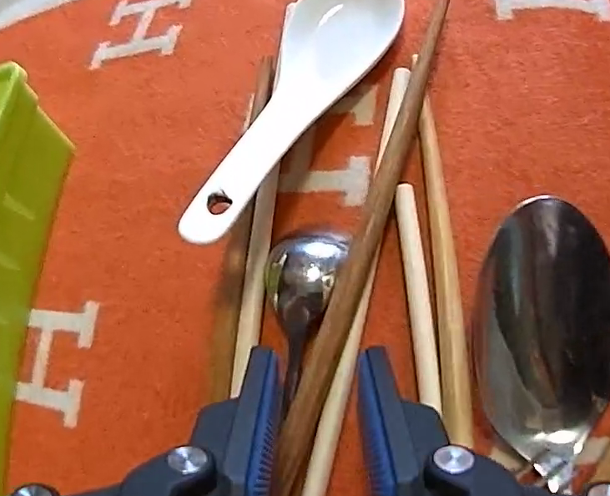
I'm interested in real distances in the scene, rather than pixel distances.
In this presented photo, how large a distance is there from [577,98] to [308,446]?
0.431 ft

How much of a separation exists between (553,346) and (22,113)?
182 millimetres

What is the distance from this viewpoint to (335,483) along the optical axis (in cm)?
12.7

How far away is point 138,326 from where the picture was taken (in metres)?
0.159

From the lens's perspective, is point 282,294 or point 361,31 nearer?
point 282,294

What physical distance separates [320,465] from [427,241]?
0.068 meters

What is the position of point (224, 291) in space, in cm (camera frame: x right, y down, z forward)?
(-2.5, 1.3, 15.4)

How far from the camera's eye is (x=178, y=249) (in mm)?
164

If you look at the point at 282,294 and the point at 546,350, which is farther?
the point at 282,294

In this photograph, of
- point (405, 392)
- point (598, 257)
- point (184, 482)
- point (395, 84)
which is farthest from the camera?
point (395, 84)

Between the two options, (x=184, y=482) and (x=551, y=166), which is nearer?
(x=184, y=482)

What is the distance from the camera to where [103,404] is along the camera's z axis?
0.153 metres

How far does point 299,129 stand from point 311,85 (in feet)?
0.078

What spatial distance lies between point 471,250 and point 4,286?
0.510 feet

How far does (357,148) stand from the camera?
0.157 meters

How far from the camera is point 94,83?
20.5cm

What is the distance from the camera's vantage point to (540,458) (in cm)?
10.6

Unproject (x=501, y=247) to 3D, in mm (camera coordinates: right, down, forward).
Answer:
(44, 0, 109)

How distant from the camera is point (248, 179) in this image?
0.131 metres

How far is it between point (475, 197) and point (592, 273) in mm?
46

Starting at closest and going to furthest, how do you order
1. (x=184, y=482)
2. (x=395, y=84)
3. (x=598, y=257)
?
(x=184, y=482)
(x=598, y=257)
(x=395, y=84)

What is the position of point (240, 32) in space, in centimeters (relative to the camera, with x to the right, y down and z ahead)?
(-2.6, -8.5, 18.9)

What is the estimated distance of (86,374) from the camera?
6.25 inches
